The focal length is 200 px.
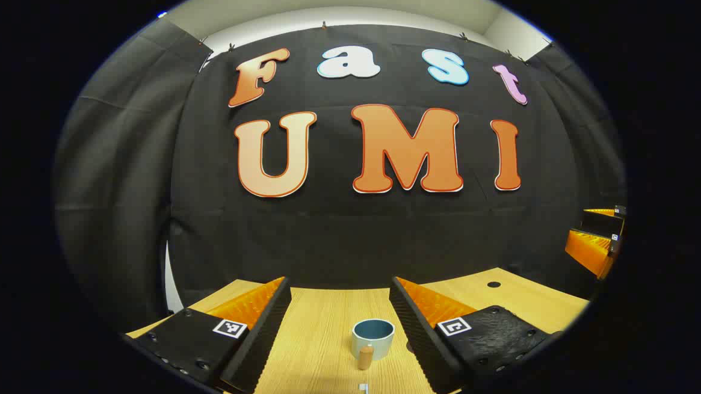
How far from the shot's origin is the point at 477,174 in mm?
605

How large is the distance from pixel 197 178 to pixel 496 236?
127.6cm

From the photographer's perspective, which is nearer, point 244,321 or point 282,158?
point 244,321

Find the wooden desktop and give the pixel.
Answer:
(320, 348)

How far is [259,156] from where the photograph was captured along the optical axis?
0.636 m

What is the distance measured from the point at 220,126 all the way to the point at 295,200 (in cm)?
49.4

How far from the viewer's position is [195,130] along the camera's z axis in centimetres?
60.2

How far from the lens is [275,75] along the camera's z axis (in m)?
0.620

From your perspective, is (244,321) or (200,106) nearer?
(244,321)

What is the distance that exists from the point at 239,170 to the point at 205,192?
0.189m

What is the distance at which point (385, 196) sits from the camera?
0.649m

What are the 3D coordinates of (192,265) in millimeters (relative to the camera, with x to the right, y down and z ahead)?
(-689, 350, 584)

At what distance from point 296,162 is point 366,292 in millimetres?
601

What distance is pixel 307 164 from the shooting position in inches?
25.08

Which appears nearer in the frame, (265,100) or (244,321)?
(244,321)

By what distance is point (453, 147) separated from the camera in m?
0.616

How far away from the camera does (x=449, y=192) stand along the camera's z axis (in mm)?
638

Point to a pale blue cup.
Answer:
[372,338]

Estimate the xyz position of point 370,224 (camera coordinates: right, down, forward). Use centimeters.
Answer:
(6.9, 10.8, 65.4)
